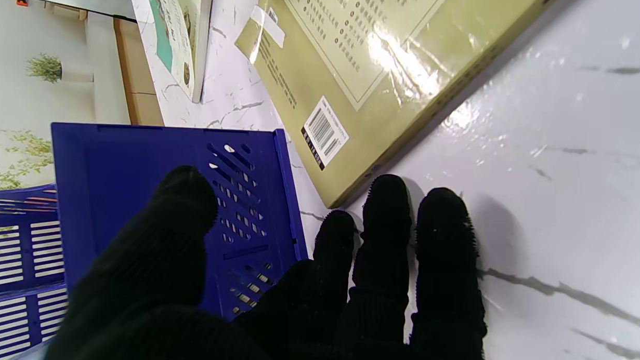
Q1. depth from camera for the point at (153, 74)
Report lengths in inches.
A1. 20.5

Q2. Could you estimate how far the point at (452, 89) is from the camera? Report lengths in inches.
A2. 4.2

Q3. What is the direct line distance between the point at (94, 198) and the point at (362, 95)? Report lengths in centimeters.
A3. 13.7

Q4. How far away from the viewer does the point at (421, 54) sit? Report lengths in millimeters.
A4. 113

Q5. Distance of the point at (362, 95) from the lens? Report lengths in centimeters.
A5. 13.5

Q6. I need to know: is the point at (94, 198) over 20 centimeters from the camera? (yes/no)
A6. No

